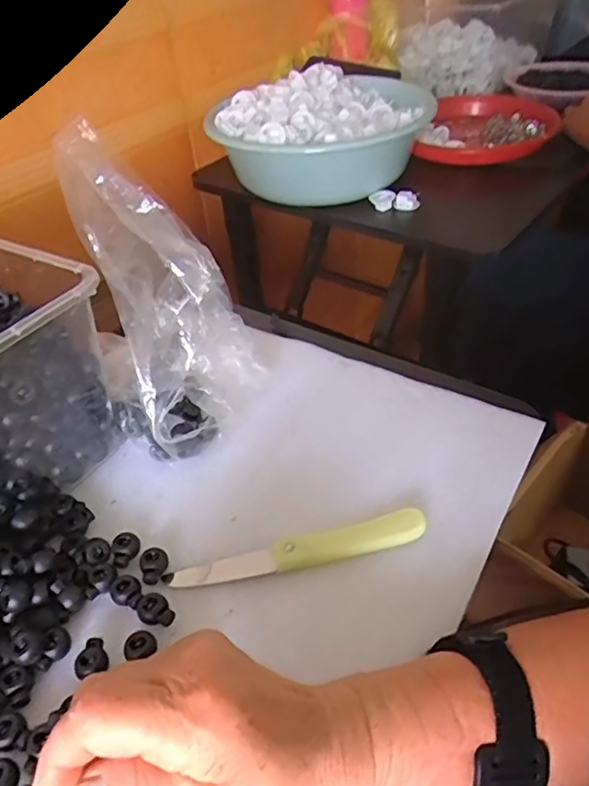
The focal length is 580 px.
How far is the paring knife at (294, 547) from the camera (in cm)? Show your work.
Edges: (168, 585), (426, 521)
Real span across the view ≈ 16.6 cm
Span in the image = √((426 − 168)² + (585 − 521)²) = 266 px
Distance from the camera = focal length × real span ÷ span in the image = 580 × 16.6 ÷ 266 = 36.2 cm
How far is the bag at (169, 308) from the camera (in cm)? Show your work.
Edges: (82, 118), (180, 458)
Real span across the view ≈ 25.7 cm
Span in the image = √((180 − 82)² + (458 − 118)²) = 354 px
Distance from the camera = focal length × real span ÷ span in the image = 580 × 25.7 ÷ 354 = 42.1 cm
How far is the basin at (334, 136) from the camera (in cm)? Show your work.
Edges: (207, 114), (410, 157)
Real span across the view ≈ 27.8 cm
Span in the image = √((410 − 207)² + (157 − 114)²) = 208 px
Distance from the camera = focal length × real span ÷ span in the image = 580 × 27.8 ÷ 208 = 77.5 cm
